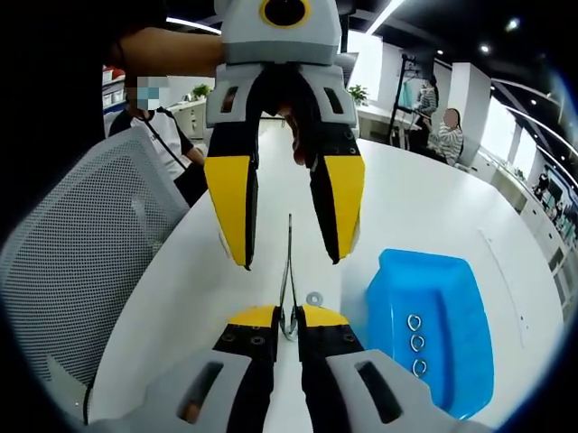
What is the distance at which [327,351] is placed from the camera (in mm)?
62

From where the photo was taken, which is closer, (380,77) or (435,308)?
(435,308)

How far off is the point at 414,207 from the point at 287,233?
0.816 ft

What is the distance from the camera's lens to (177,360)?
11.0cm

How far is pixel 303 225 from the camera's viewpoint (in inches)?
9.93

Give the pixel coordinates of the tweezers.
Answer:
(289,262)

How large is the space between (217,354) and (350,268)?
0.18m

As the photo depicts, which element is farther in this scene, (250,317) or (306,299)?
(306,299)

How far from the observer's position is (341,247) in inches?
3.25

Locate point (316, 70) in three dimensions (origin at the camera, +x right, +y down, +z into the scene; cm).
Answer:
(1.7, -9.7, 9.5)

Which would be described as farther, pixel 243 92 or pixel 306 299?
pixel 306 299

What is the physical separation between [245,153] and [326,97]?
0.195ft

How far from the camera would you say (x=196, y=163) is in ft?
2.73

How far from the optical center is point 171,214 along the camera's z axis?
0.24m

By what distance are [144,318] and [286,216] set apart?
221 mm

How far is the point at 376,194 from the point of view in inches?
13.00

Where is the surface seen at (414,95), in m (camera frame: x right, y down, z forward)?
(1.148, -1.165, 1.201)

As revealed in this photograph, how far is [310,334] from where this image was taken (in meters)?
0.07
